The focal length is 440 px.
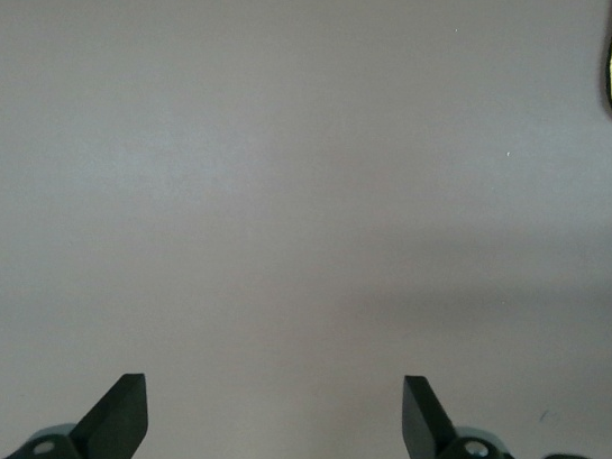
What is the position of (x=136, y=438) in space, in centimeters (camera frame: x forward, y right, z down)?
(14.3, -5.7, 7.0)

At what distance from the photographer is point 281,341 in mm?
623

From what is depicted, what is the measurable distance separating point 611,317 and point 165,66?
0.717m

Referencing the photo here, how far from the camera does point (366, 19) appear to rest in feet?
1.932

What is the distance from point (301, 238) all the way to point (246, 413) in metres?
0.271

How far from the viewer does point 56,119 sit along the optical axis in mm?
604

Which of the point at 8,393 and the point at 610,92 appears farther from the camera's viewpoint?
the point at 8,393

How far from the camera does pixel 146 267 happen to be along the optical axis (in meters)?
0.618

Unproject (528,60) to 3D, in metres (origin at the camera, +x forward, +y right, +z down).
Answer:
(0.590, 0.300, -0.229)

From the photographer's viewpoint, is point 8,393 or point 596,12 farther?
point 8,393

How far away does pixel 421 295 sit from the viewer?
61.5 cm

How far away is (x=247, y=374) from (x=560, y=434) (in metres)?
0.465

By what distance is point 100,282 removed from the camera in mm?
620

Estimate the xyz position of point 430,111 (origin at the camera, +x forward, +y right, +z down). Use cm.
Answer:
(59.6, 17.0, -16.1)

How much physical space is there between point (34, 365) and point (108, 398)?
0.625 m

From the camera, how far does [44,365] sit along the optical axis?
631mm

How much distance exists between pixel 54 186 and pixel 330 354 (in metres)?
0.460

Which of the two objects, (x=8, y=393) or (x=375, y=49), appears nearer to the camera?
(x=375, y=49)

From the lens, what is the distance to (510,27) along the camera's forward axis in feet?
1.926

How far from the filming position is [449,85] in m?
0.594

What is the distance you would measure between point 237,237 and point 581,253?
0.482 meters
